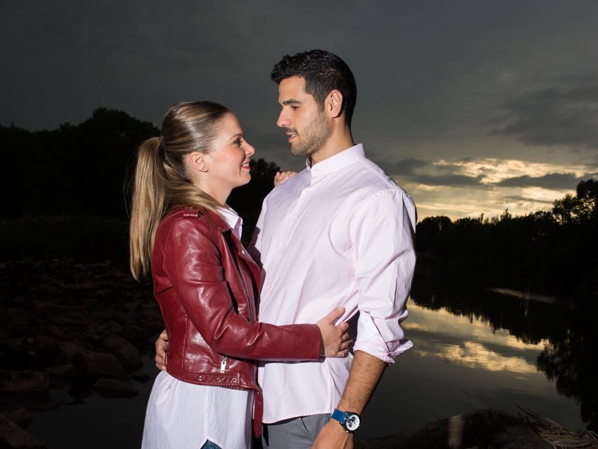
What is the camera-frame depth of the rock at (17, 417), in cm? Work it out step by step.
Opposite edges: (5, 411), (26, 427)
Physical size across the view ≈ 29.0 cm
Size in pixels = √((26 − 5)² + (427 − 411)²) = 26 px
Focal length ≈ 570 px
Distance = focal length × physical size ÷ size in pixels = 570 × 29.0 ÷ 26 = 635.8 cm
